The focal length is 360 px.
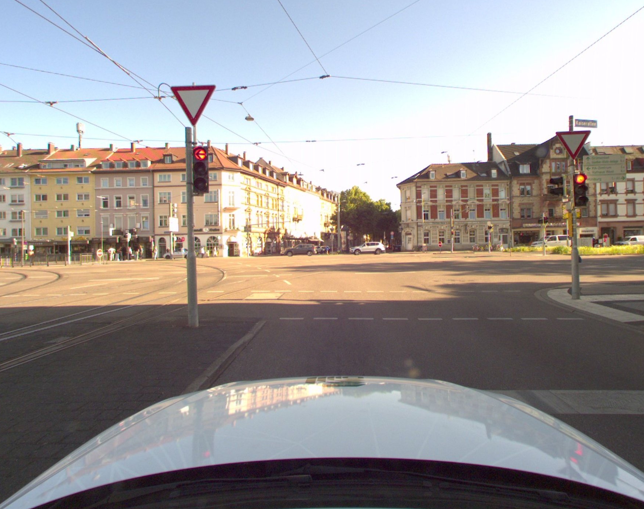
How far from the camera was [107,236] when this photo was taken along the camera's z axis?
194 feet

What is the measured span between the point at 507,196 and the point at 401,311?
57.3 m

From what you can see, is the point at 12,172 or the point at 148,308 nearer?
the point at 148,308

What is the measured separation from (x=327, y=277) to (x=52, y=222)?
6302 centimetres

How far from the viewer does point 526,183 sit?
56.1m

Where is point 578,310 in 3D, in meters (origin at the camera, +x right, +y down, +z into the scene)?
(5.55, 1.20, 7.59)

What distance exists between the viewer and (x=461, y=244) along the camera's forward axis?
5672 cm

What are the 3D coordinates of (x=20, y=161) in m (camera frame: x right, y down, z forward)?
(-51.93, -15.82, 62.04)

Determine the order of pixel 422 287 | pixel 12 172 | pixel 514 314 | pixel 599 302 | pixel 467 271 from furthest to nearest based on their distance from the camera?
1. pixel 12 172
2. pixel 467 271
3. pixel 422 287
4. pixel 599 302
5. pixel 514 314

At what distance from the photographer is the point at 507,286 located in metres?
11.6

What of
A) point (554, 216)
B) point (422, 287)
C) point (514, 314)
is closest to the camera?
point (514, 314)

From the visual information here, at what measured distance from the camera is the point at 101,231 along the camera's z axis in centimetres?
5913

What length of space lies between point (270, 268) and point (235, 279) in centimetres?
556

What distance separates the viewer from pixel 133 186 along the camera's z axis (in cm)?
5878

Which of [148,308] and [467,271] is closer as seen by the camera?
[148,308]

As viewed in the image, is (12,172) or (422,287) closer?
(422,287)

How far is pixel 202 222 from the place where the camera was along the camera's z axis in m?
58.5

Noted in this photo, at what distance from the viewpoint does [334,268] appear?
19608 mm

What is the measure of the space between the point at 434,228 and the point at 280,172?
3757 centimetres

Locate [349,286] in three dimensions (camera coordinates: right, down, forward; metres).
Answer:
(0.94, 1.05, 11.95)

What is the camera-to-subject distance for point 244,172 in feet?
200

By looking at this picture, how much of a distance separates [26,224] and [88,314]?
6776 cm

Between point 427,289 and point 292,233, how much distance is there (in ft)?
229
